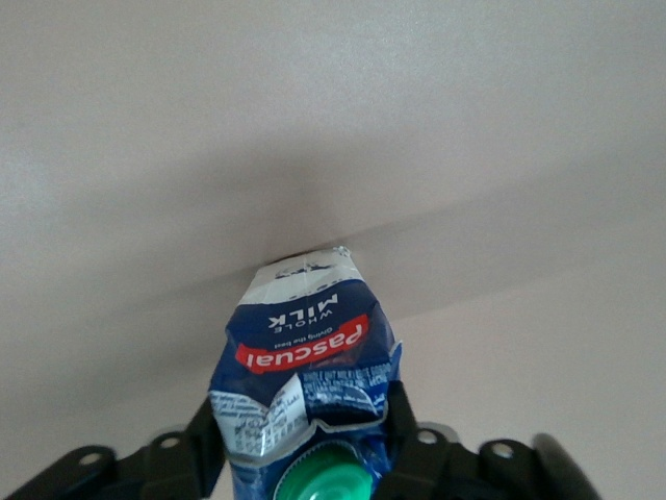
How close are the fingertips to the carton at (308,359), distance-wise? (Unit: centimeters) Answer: ~2.1cm.
